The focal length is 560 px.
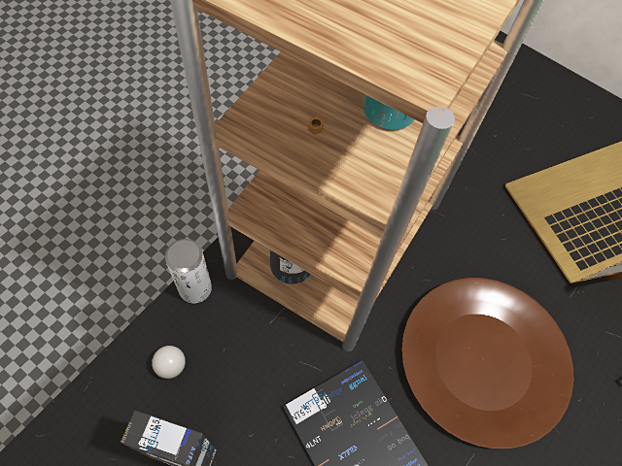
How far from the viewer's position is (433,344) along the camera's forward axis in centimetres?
89.3

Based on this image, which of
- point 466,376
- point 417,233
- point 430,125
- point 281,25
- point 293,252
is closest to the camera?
point 430,125

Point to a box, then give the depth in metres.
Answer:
(167, 442), 0.643 metres

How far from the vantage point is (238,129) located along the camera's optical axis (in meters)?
0.60

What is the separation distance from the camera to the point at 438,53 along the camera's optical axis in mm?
417

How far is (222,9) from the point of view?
1.403 ft

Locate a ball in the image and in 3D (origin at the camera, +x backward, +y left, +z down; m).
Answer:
[168, 362], at (-0.815, 0.206, 0.188)

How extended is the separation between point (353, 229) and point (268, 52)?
161.0 centimetres

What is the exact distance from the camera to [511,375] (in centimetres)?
87.8

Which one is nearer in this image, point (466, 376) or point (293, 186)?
point (293, 186)

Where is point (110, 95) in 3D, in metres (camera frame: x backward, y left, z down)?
(-2.057, 0.733, -0.502)

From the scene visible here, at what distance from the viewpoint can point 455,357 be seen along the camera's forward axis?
2.906 feet

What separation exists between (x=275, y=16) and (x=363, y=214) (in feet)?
0.70

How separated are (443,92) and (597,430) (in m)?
0.69

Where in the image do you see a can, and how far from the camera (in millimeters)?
(189, 270), 792 millimeters

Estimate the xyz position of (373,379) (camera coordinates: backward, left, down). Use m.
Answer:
(-0.856, -0.095, 0.222)

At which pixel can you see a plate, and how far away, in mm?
[488,363], 884 mm

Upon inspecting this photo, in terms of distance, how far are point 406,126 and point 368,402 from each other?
433 millimetres

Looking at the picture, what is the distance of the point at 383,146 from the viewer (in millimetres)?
602

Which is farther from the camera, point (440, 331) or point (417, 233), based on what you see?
point (417, 233)

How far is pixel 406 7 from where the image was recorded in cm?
43.8
